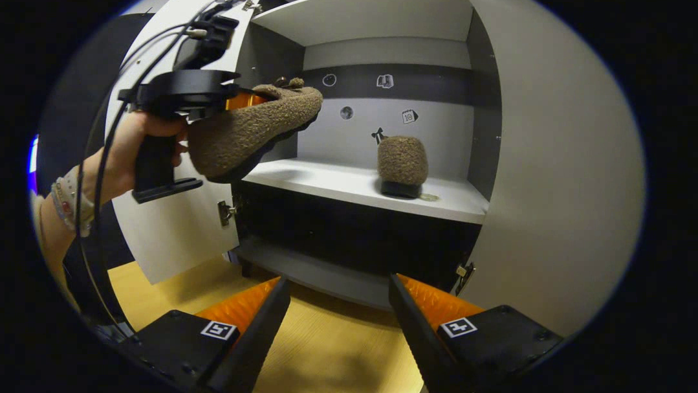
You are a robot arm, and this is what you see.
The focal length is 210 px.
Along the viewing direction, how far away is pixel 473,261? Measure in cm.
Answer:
22.3 cm
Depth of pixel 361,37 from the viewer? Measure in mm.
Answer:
433 mm
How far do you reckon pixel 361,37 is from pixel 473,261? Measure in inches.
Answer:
26.2 in
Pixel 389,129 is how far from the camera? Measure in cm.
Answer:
49.6 cm
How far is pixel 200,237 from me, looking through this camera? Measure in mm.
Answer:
328 mm
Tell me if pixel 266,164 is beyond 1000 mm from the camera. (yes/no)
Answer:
no
